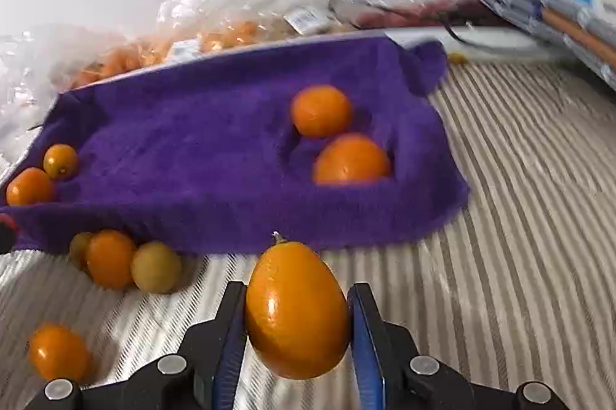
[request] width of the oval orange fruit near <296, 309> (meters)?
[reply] About 0.030 meters.
